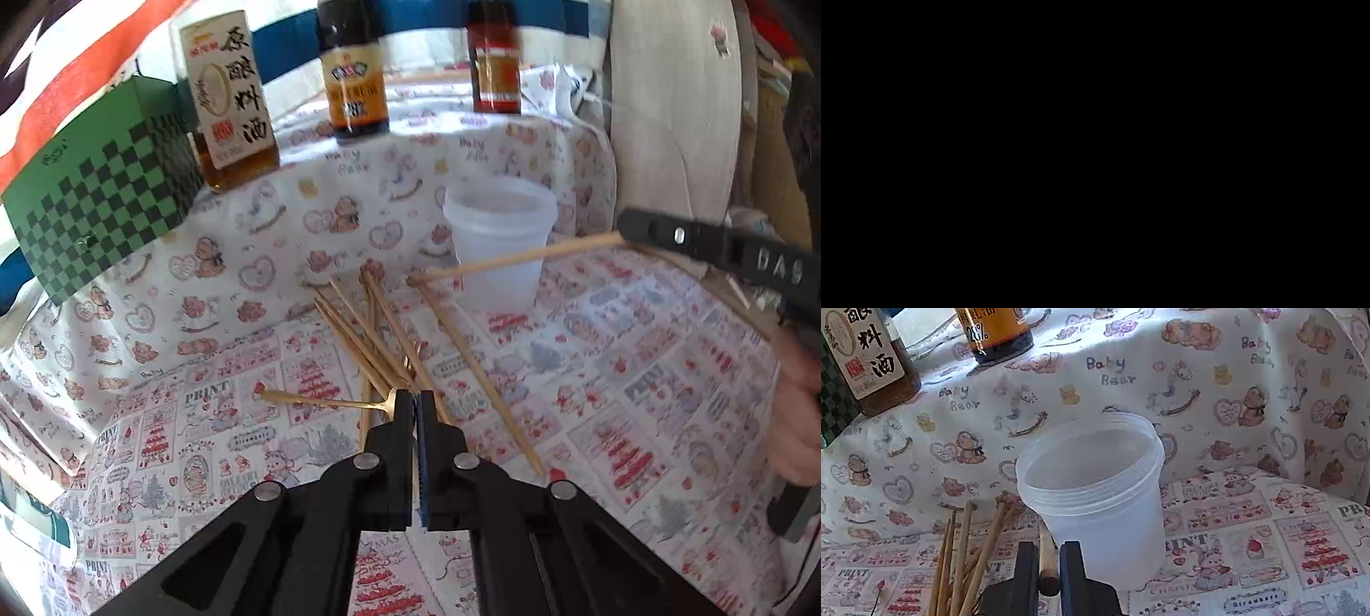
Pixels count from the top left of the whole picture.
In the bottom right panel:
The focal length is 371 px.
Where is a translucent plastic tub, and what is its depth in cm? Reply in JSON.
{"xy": [1095, 499], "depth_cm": 20.4}
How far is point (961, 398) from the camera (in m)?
0.314
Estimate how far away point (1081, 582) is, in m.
0.098
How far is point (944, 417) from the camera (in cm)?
32.4
